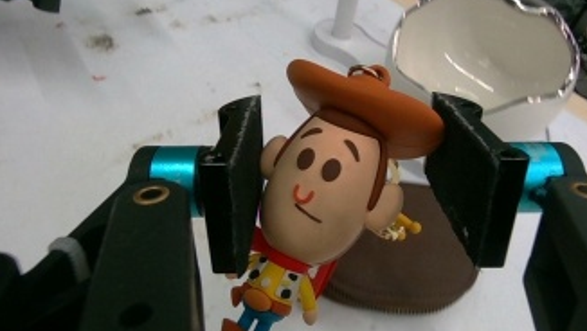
dist the point at (524, 40) to the point at (231, 240) (mm):
301
cowboy figure keychain pixel:
(330, 193)
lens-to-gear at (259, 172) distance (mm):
No gear in view.
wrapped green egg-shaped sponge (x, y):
Not visible.
